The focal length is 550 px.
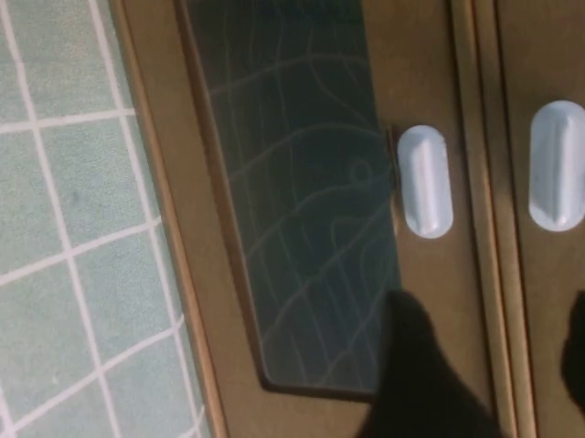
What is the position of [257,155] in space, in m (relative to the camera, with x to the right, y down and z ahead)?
(-0.011, -0.029, 0.226)

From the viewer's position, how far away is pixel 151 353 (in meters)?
0.241

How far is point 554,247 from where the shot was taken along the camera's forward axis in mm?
177

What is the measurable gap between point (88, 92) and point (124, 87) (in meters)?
0.021

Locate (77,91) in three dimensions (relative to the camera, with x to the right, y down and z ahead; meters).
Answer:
(-0.081, -0.052, 0.216)

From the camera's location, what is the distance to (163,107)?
0.238m

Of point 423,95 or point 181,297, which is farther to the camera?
point 181,297

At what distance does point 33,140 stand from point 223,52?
7.9cm

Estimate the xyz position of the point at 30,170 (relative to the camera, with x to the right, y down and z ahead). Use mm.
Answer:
(-90, -19, 196)

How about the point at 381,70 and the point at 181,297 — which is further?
the point at 181,297

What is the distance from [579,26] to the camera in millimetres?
158

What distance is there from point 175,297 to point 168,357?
2.7 cm

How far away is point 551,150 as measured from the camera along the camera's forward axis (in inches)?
6.53

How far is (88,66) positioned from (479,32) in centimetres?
14.7

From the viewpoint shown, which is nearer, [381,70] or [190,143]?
[381,70]

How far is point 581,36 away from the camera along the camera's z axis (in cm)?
15.9

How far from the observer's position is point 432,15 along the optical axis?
0.174m

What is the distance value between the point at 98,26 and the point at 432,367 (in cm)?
20.8

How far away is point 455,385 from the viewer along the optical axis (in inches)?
2.62

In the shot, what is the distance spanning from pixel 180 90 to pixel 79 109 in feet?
0.136

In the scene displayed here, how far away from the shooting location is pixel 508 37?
0.546 ft
